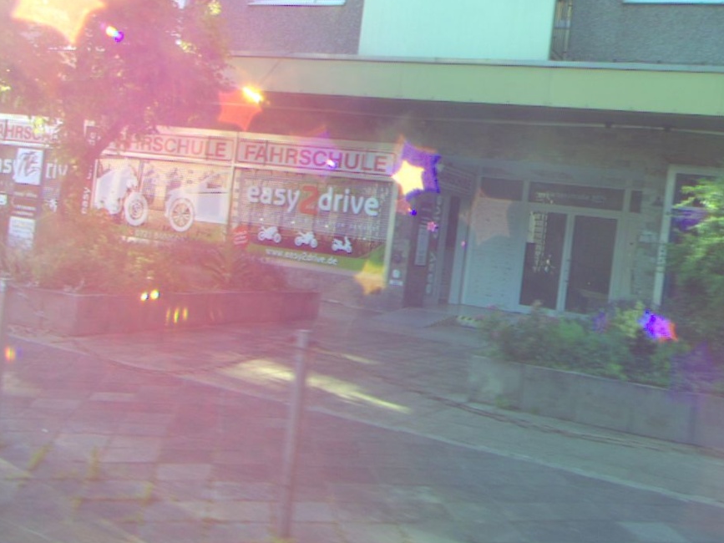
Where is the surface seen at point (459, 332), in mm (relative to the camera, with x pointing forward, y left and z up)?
(13392, -1605, -946)

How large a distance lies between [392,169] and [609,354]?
8.32 m

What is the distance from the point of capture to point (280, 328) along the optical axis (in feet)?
37.1

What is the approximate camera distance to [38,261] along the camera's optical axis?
9.57m

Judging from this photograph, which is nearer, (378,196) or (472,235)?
(378,196)

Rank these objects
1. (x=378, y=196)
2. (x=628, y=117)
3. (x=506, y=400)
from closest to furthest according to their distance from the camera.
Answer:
1. (x=506, y=400)
2. (x=628, y=117)
3. (x=378, y=196)

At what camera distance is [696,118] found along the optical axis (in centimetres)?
1101

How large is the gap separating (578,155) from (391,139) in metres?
3.54

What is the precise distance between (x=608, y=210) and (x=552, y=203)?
1.18 meters

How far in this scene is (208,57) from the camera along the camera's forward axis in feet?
45.8

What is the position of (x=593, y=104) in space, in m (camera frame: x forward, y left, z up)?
(11.58, -3.34, 2.33)

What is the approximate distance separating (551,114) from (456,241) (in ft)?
17.2

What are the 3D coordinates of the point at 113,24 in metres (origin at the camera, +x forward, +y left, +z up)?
(11.25, 3.12, 3.06)

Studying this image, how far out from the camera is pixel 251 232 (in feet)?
56.5

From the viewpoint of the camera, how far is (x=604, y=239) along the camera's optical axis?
1564 cm

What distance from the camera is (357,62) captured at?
539 inches

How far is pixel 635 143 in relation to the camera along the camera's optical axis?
41.5ft

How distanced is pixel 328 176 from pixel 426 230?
2106 millimetres

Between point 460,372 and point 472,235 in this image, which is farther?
point 472,235

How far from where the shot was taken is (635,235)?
50.3ft

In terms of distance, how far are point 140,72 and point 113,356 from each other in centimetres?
456

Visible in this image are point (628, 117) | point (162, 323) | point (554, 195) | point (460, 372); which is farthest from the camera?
point (554, 195)
